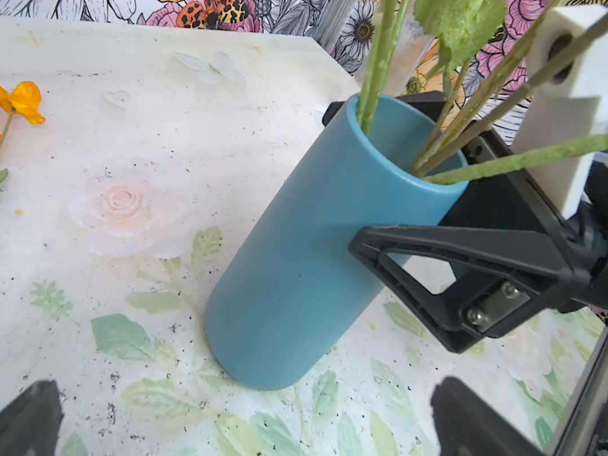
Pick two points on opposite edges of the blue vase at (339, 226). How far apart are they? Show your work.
Physical span ≈ 21.4 cm
Edges: (224, 367), (428, 118)
Span in pixels = √((428 - 224)² + (367 - 118)²) = 322 px
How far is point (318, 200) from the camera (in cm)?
19.6
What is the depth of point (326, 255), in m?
0.20
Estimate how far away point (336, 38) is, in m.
0.90
